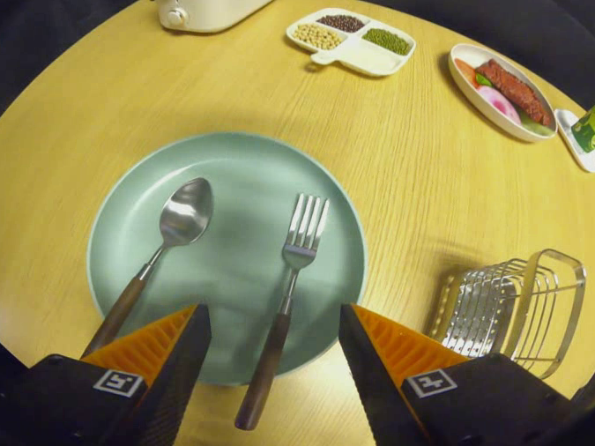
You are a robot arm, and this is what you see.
How far is the surface at (151, 183) from me, looking through this camera?
The estimated depth of the surface at (151, 183) from the camera is 20.0 centimetres.
How far is the surface at (219, 189) from me, looking through this camera?
The estimated depth of the surface at (219, 189) from the camera is 21.3 centimetres.
How far is the surface at (515, 286) from me, looking through this camera?
The estimated depth of the surface at (515, 286) from the camera is 20.8 centimetres.
How far is the surface at (39, 209) from me, looking through this camera?
The estimated depth of the surface at (39, 209) from the camera is 19.7 centimetres.
